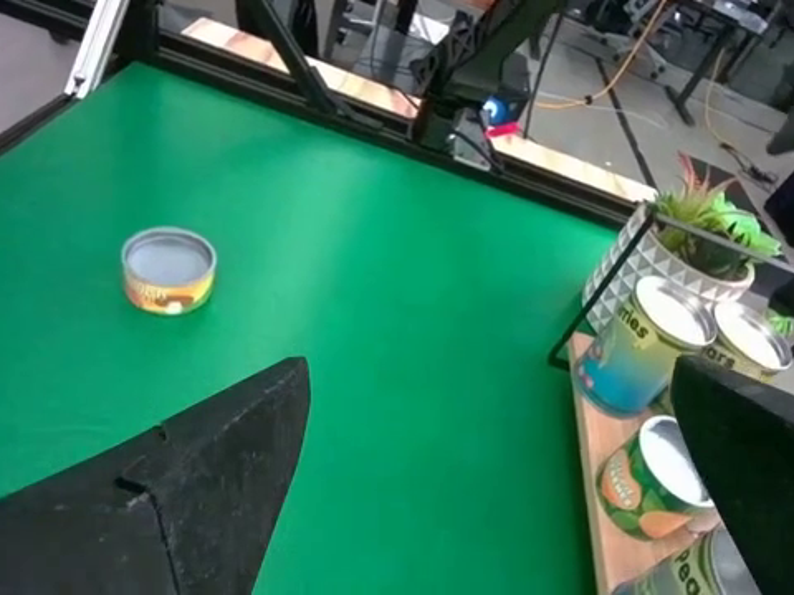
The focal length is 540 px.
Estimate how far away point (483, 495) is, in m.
0.398
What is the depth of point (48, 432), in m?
0.326
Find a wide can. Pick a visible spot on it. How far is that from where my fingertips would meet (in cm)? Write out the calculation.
Where the fingertips would meet: pixel (508, 390), depth: about 10.9 cm
Wide can: pixel (652, 495), depth: about 33.9 cm
Ahead = object depth - fingertip depth = 33.9 - 10.9 = 23.0 cm
Right of the fingertips: about 11.4 cm
Down from the fingertips: about 10.6 cm
Distance = sqrt(ahead^2 + right^2 + down^2) = sqrt(23.0^2 + 11.4^2 + 10.6^2) = 27.8 cm
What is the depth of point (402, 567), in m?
0.342
